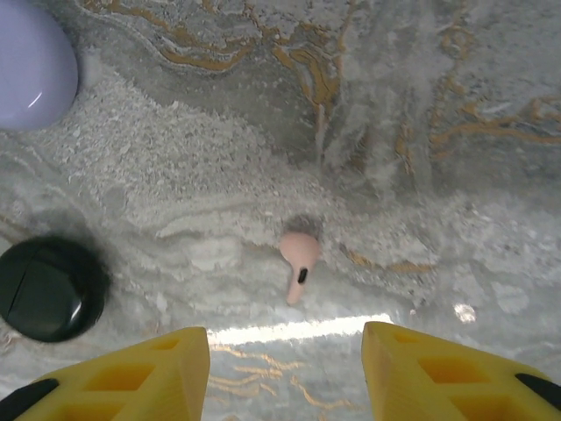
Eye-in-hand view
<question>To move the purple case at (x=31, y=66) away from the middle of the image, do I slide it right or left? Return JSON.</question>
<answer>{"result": "left"}</answer>
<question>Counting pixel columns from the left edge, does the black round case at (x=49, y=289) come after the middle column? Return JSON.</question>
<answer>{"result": "no"}</answer>
